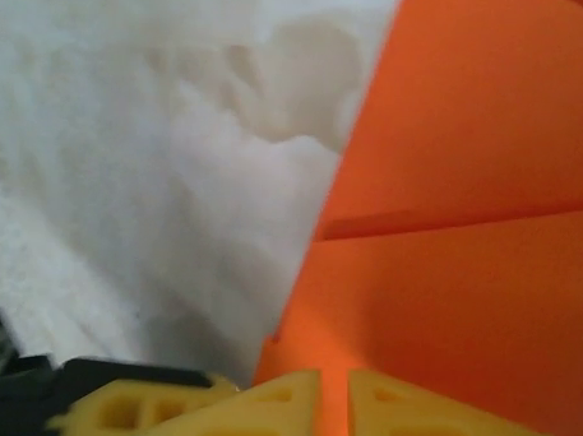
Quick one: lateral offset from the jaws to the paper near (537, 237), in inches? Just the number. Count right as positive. 1.2
